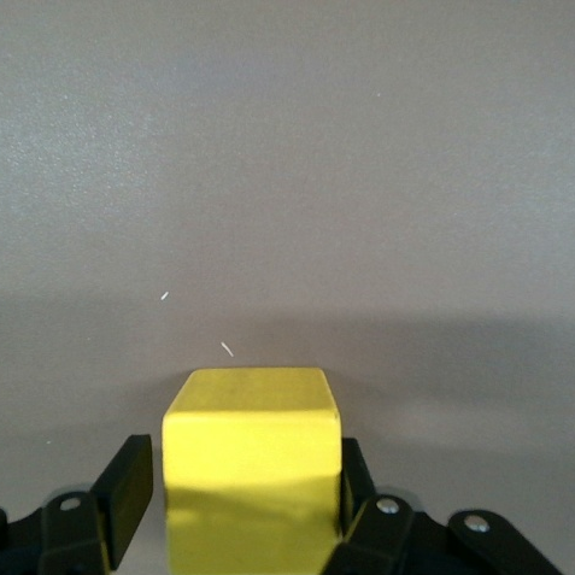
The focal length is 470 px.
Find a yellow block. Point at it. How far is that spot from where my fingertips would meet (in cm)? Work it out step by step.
Where the fingertips would meet: at (245, 461), depth ~ 16.4 cm
Yellow block: at (251, 433), depth ~ 12.8 cm
Ahead = object depth - fingertip depth = 12.8 - 16.4 = -3.6 cm
Right of the fingertips ~ 0.4 cm
Down from the fingertips ~ -2.1 cm
Straight-line distance = sqrt(ahead**2 + right**2 + down**2) = sqrt((-3.6)**2 + 0.4**2 + (-2.1)**2) = 4.2 cm
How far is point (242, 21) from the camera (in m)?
0.163
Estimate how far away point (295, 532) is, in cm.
12.9
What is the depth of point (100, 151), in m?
0.168
